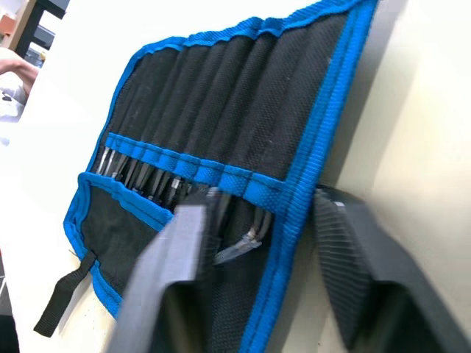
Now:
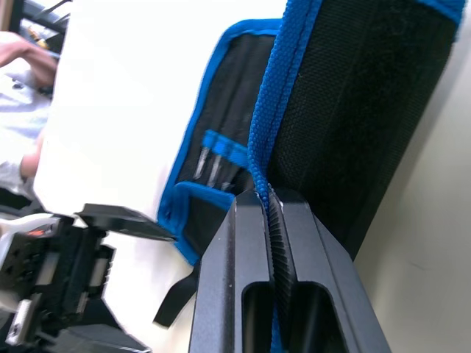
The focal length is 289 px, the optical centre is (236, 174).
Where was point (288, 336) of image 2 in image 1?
on the gripper
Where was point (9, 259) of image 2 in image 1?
out of view
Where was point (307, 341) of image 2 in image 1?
on the gripper
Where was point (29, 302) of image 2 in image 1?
out of view
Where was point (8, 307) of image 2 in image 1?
out of view
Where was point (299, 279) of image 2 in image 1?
on the gripper
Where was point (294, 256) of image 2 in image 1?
on the gripper
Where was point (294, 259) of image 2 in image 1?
on the gripper
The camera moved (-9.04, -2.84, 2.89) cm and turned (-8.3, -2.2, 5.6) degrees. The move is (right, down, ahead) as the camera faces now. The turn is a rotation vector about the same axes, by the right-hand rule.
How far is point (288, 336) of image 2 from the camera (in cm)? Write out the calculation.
Same point in image 1: it moves with the camera, so can't triangulate
Depth by eye ≈ 6.5 cm
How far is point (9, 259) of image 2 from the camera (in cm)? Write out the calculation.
Same point in image 1: out of view, so can't triangulate
Depth by eye ≈ 16.0 cm
